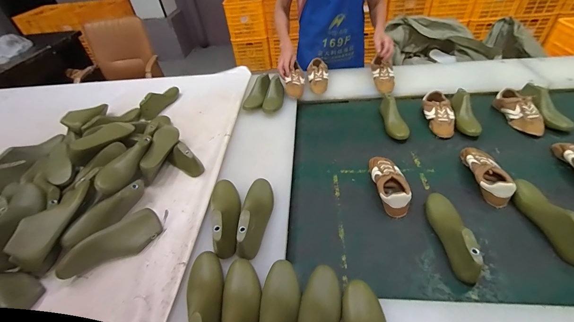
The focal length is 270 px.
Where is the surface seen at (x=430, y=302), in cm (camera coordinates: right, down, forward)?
(29.4, 29.1, 55.8)

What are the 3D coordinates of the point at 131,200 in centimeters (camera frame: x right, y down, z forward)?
(-43.6, 11.2, 76.3)

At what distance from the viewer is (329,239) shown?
2.374 feet

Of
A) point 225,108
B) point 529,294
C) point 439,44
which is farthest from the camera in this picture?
point 439,44

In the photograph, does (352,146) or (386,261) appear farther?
(352,146)

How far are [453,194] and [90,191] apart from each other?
102.4 cm

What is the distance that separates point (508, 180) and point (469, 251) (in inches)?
11.46

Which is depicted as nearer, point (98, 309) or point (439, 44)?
point (98, 309)

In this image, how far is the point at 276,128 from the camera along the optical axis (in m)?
1.055

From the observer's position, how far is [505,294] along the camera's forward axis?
0.583 metres

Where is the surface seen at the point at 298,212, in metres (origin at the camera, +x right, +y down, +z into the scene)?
(0.034, 0.151, 0.792)

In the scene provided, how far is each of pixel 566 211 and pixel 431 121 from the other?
0.474 meters

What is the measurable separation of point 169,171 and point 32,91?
3.837 feet

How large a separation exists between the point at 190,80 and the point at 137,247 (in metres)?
0.942

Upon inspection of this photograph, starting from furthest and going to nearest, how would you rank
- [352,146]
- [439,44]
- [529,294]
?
[439,44]
[352,146]
[529,294]

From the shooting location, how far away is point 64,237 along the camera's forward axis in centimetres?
67.4

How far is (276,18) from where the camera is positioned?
126.3cm

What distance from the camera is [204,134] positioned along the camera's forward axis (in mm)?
1036

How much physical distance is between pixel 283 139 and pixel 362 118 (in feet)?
1.178

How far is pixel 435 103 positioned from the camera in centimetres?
103.6

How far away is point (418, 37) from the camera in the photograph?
64.86 inches

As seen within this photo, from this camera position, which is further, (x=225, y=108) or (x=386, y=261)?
(x=225, y=108)

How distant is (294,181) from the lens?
87.9cm
